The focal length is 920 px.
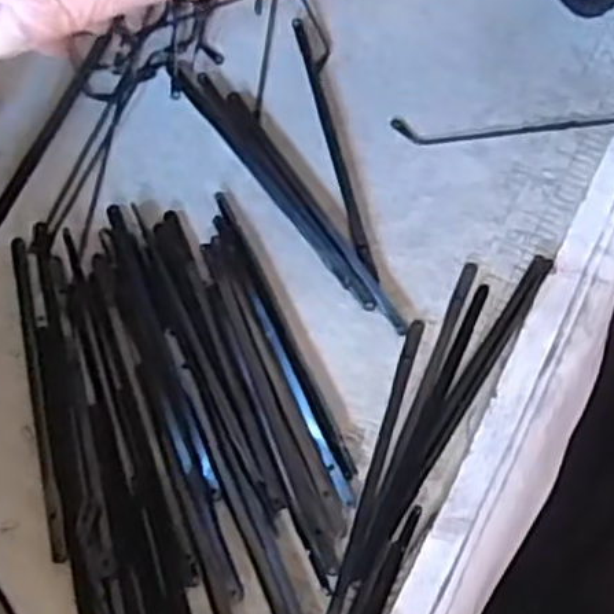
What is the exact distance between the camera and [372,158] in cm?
30.2

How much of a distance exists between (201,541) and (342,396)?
0.059 m

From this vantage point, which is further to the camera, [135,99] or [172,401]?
[135,99]

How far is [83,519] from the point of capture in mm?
249

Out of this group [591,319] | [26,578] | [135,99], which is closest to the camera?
[26,578]

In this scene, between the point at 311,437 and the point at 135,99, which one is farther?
the point at 135,99

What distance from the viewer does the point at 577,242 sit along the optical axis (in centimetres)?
28.9

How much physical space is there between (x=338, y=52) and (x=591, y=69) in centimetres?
8.5

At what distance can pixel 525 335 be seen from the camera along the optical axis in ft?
0.900

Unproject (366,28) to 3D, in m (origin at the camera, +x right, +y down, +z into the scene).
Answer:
(0.020, -0.094, 0.324)

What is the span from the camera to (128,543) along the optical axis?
0.247 metres

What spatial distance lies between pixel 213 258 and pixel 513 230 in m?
0.094

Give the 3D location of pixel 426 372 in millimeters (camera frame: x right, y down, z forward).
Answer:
(36, 20, 273)

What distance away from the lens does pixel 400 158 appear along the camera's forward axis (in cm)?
30.2

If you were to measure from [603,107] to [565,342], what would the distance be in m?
0.087

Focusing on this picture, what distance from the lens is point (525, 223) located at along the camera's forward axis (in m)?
0.293

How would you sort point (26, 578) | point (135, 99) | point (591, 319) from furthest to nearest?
1. point (135, 99)
2. point (591, 319)
3. point (26, 578)

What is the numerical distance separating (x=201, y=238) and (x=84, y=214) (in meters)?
0.038

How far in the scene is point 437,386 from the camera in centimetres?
27.1

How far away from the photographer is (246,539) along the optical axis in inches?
9.88

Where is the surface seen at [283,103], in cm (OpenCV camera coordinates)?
(-0.8, -6.6, 31.0)

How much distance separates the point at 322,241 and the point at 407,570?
0.104m
